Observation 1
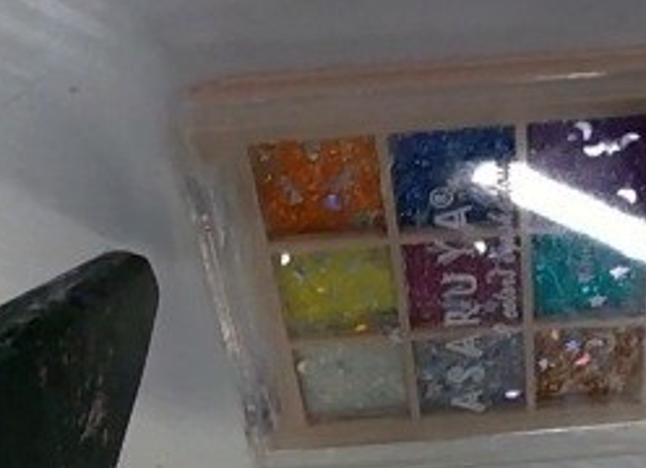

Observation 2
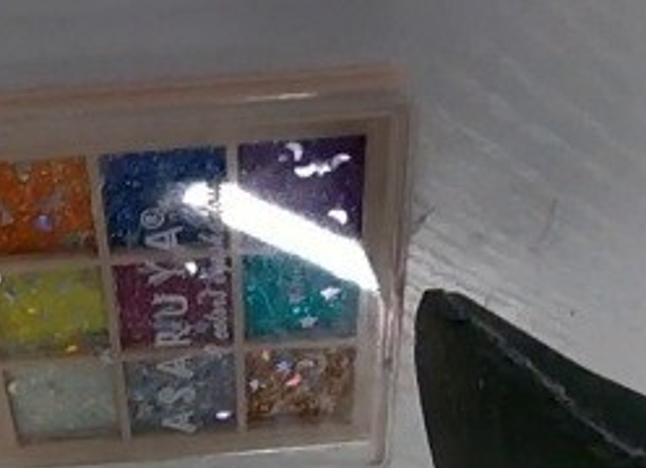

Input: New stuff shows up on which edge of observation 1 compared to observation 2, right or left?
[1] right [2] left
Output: [2]
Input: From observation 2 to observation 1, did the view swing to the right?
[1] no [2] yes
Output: [1]
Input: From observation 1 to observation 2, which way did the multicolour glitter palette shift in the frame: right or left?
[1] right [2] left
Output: [2]
